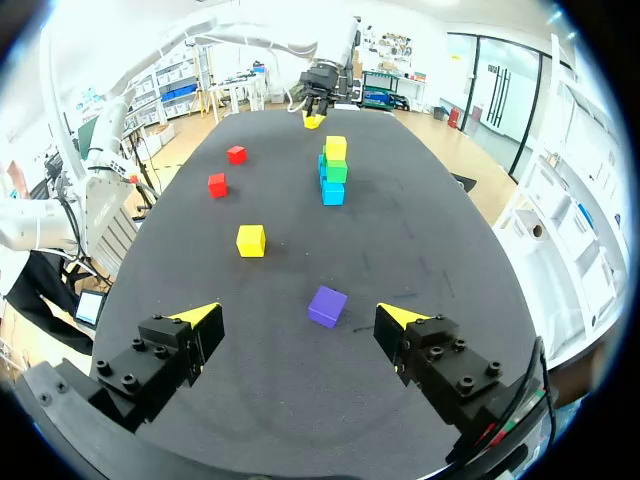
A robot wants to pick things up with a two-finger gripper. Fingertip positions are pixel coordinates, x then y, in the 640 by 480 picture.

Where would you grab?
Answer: [[206, 192], [233, 186]]

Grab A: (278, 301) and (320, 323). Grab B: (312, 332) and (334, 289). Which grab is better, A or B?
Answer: B

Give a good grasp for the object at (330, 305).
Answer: [[304, 301], [349, 320]]

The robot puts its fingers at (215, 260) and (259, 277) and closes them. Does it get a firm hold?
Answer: No

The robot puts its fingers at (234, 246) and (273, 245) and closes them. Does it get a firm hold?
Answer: Yes

